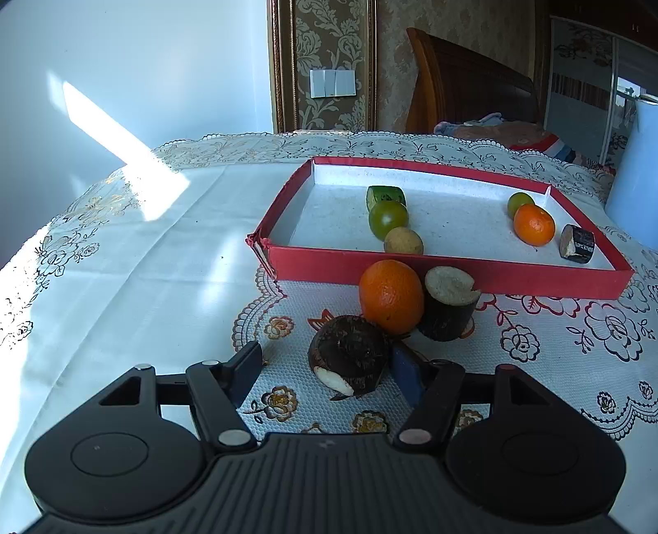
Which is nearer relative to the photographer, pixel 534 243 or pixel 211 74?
pixel 534 243

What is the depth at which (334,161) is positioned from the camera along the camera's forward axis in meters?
0.336

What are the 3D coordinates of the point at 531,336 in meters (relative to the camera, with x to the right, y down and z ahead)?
(0.137, 0.042, 0.169)

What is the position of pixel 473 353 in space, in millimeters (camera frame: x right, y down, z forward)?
(88, 48, 164)

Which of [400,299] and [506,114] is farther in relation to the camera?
[506,114]

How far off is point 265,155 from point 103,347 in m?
0.392

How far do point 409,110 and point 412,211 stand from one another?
1.040 m

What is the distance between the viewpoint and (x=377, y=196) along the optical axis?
0.856ft

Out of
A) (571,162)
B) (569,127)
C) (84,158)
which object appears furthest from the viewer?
(569,127)

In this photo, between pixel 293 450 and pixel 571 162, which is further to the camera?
pixel 571 162

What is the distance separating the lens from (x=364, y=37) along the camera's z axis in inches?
30.66

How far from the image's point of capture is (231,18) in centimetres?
56.9

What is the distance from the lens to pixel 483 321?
18.3cm

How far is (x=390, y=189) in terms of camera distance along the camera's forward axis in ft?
0.877

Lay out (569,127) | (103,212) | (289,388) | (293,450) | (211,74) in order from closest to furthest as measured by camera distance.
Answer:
(293,450) → (289,388) → (103,212) → (211,74) → (569,127)

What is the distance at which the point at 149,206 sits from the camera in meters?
0.332

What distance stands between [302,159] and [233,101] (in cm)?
46.3

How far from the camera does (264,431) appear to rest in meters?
0.131

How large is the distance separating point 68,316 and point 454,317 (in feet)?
0.917

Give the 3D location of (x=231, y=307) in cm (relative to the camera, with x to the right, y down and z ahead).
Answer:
(-6.2, 2.3, 19.6)

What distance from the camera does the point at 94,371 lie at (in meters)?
0.147

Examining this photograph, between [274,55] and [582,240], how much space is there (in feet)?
2.578

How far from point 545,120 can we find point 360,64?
299.2 centimetres
